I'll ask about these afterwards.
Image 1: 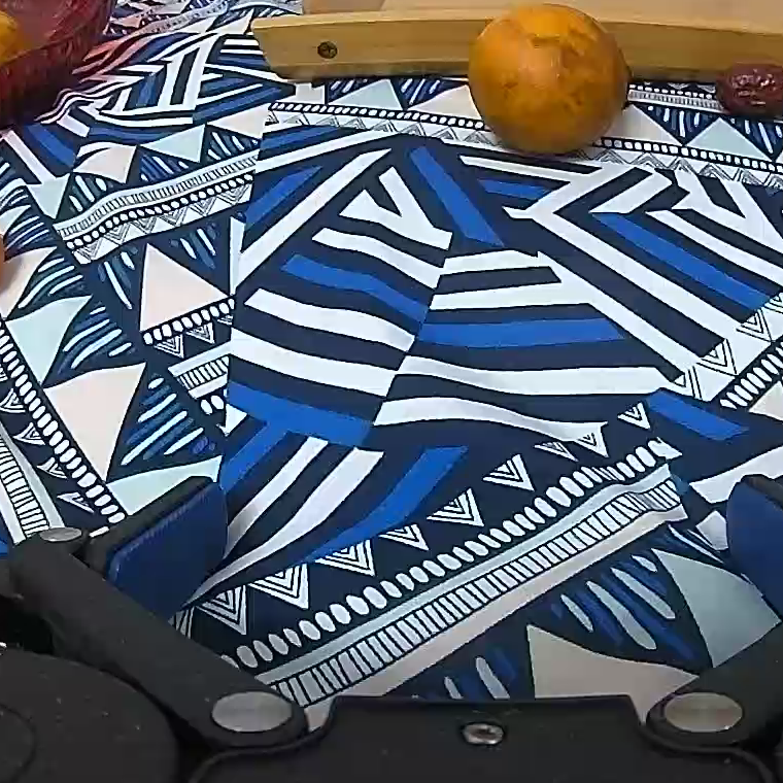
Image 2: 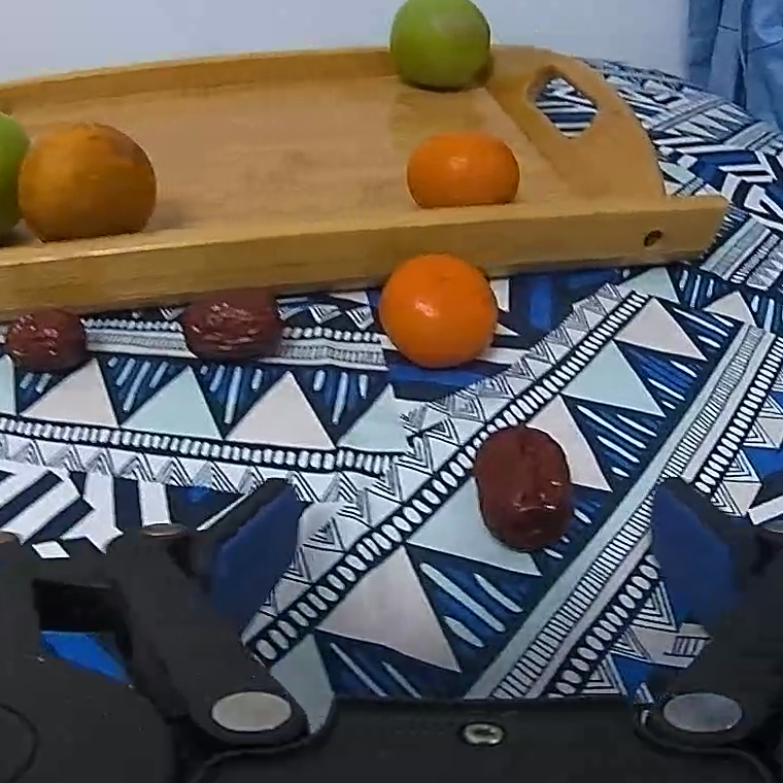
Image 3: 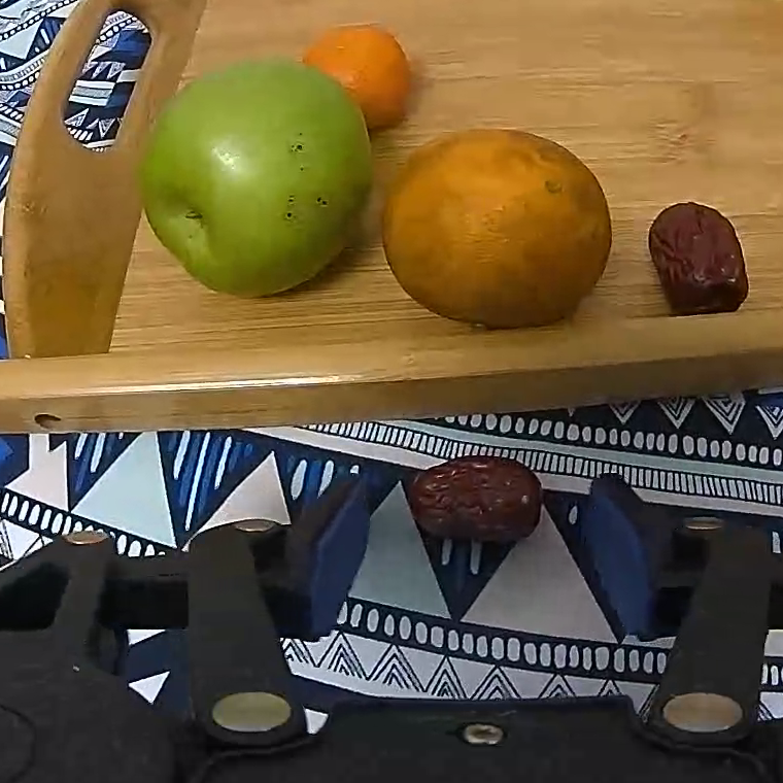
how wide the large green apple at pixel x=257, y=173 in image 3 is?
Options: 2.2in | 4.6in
2.2in
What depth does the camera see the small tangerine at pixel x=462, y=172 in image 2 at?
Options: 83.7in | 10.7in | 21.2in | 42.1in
10.7in
